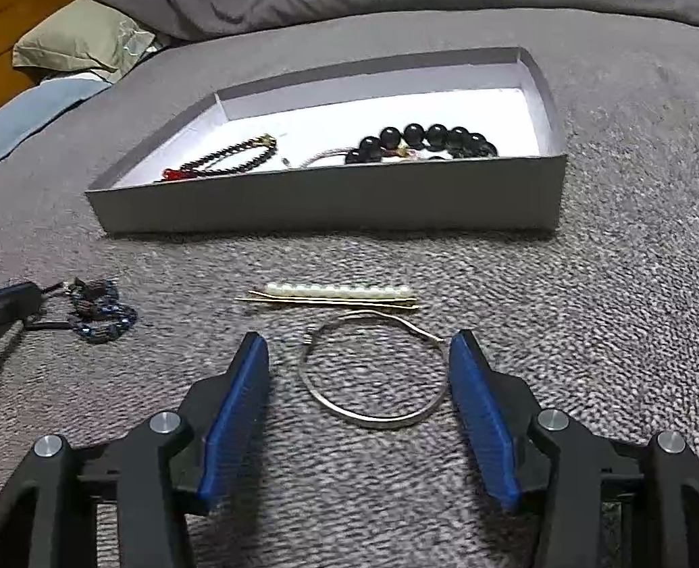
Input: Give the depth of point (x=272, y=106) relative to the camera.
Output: 35.9 centimetres
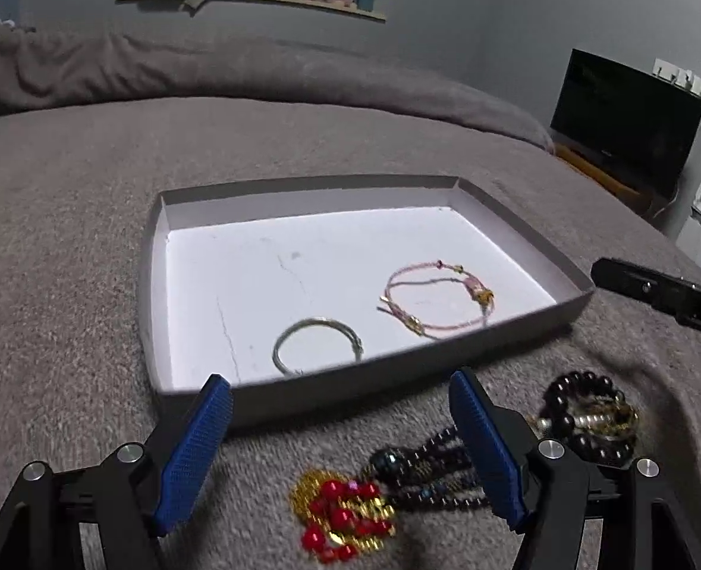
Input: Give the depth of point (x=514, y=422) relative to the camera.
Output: 8.3 centimetres
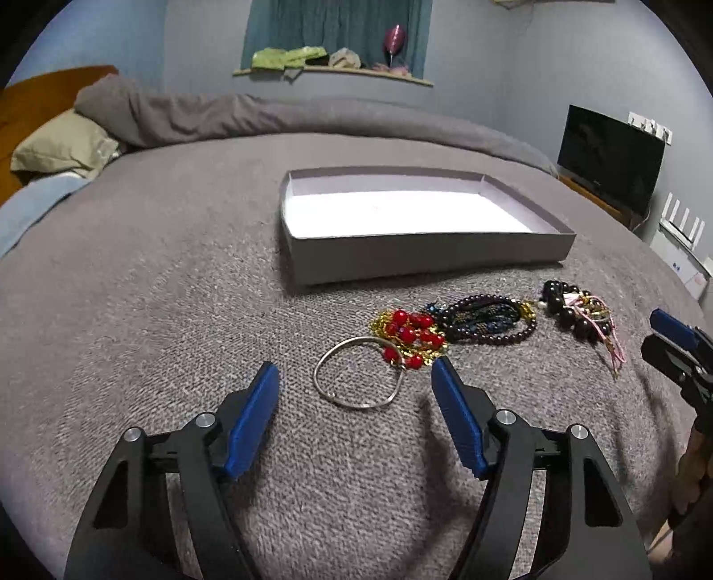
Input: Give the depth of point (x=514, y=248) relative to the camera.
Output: 20.8 centimetres
